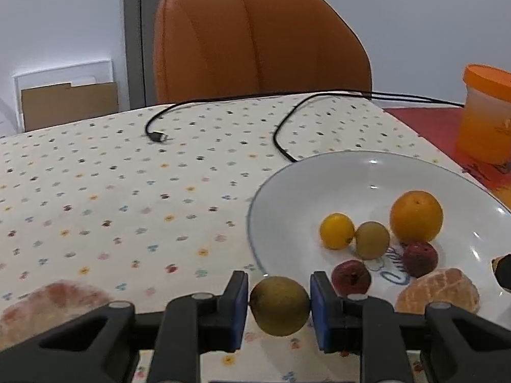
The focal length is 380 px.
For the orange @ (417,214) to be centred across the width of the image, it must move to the left.
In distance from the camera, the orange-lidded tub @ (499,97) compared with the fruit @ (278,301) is farther.
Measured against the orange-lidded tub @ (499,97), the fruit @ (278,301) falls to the left in the image.
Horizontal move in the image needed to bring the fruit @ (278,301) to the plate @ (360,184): right.
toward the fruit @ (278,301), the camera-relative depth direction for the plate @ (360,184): closer
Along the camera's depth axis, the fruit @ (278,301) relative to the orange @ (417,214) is closer.
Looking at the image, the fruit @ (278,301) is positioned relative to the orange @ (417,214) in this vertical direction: down.
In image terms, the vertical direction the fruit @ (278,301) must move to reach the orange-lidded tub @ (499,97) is up.
